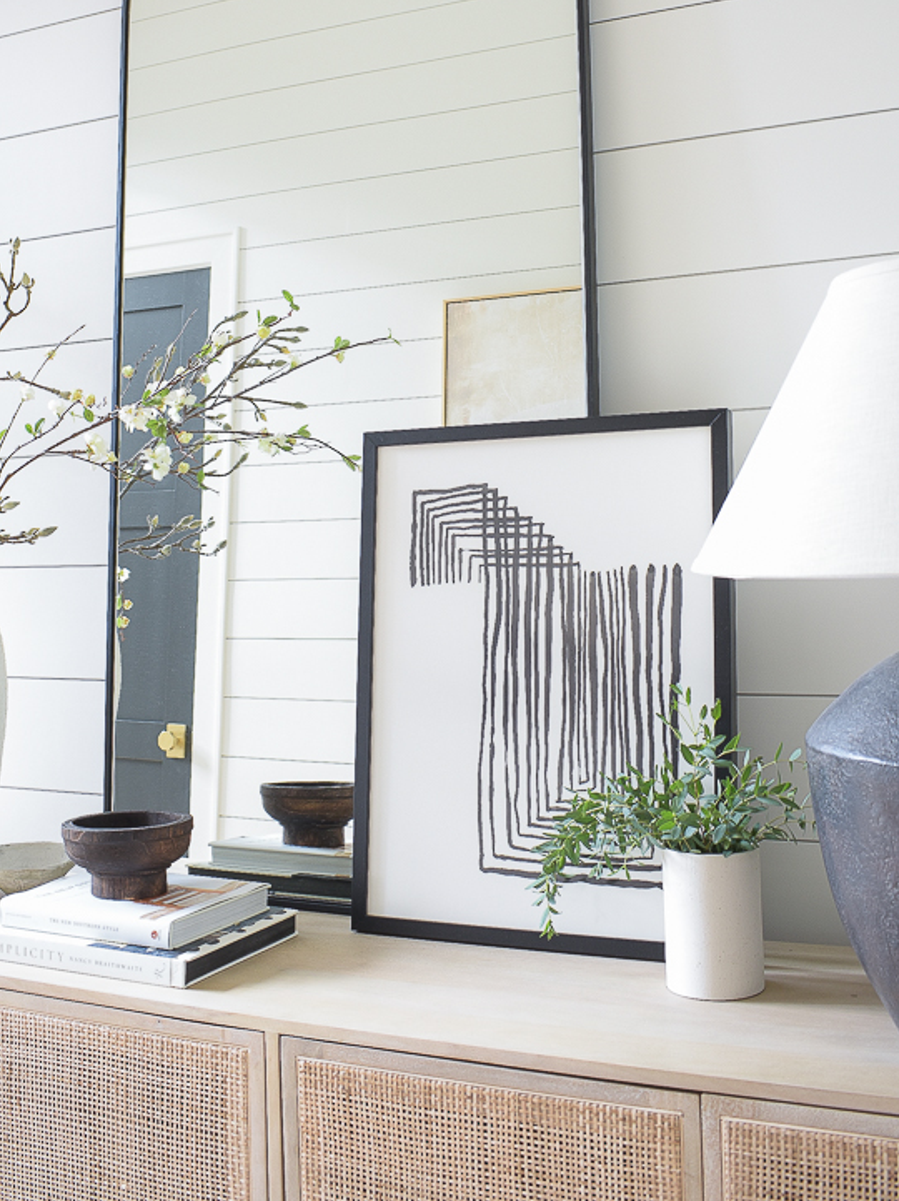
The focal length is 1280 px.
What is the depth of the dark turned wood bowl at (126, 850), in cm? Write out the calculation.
Endpoints: (62, 838), (190, 838)
Actual size ≈ 13.0 cm
Size in the image = 190 - 62 = 128 px
Distance from the camera = focal length * actual size / size in the image = 1280 * 13.0 / 128 = 130.0 cm
